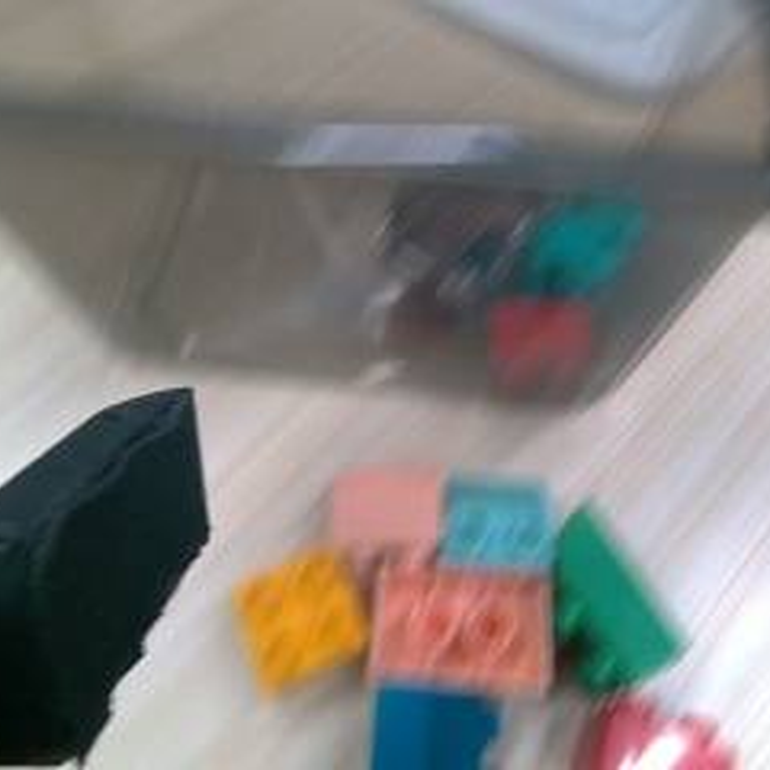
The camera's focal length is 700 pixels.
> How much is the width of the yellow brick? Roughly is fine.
The real-world width of the yellow brick is close to 0.03 metres.
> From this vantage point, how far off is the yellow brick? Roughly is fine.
From where the picture was taken, the yellow brick is about 0.19 metres away.
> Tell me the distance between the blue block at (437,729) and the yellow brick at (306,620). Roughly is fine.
The actual distance between the blue block at (437,729) and the yellow brick at (306,620) is close to 0.05 metres.
